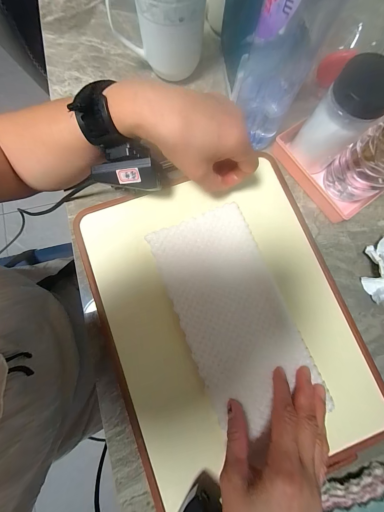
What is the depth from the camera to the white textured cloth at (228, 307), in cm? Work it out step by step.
Opposite edges: (175, 225), (261, 435)
Actual size across the view ~ 25.0 cm
Size in the image = sqrt((261 - 175)**2 + (435 - 225)**2) = 227 px
Focal length ~ 210 px
Distance = focal length * actual size / size in the image = 210 * 25.0 / 227 = 23.1 cm
